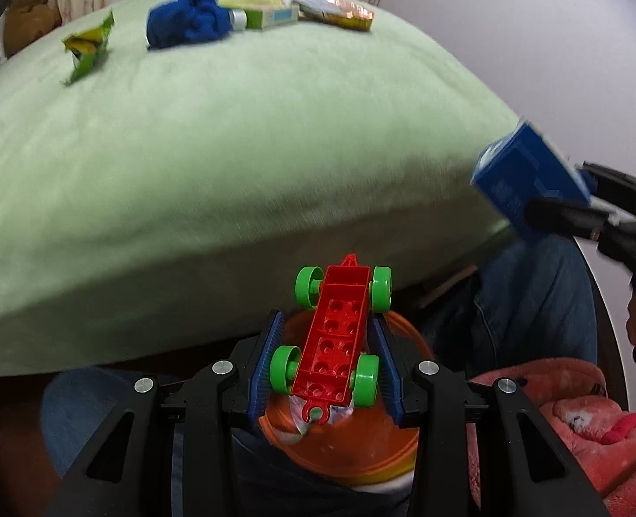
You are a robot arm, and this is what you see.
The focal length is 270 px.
* **the spot at (312, 156) distance to camera:** 15 cm.
* **the spot at (292, 295) camera depth:** 27 cm.
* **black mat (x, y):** Can't see any black mat.
* **pixel of the orange bin:** (368, 459)
